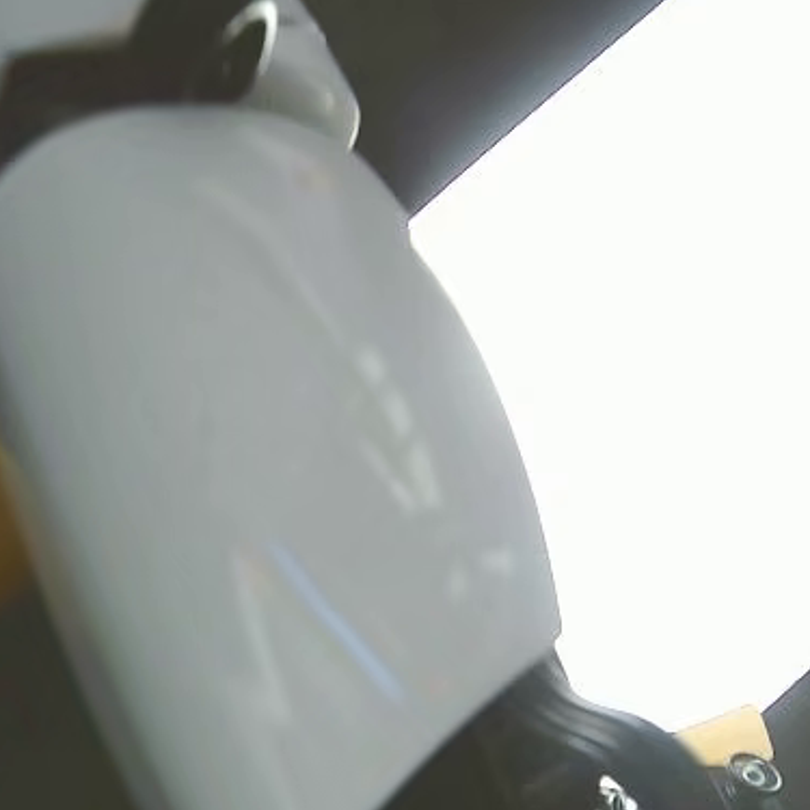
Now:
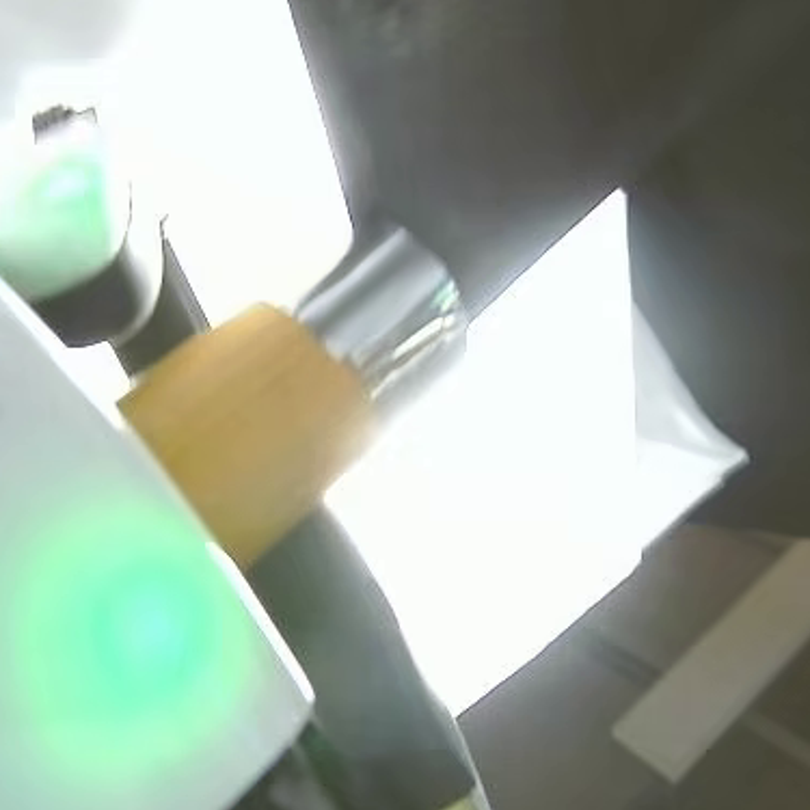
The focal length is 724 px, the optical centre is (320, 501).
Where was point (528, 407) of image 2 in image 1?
[798, 386]
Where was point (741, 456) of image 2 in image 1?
out of view
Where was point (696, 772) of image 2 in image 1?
out of view
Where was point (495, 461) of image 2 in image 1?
[762, 454]
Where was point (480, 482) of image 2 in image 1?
[745, 482]
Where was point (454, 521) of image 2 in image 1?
[716, 530]
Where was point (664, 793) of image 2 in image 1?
out of view
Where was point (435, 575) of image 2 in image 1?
[694, 595]
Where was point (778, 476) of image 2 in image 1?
out of view
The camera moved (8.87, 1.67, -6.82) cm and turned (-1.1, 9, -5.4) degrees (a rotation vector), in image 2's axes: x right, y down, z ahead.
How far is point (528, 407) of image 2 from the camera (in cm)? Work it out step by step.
Same point in image 1: (798, 386)
Lens distortion: too large to triangulate
Depth ≈ 61.5 cm
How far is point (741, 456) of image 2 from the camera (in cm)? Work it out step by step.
Same point in image 1: out of view, so can't triangulate
Depth ≈ 76.0 cm
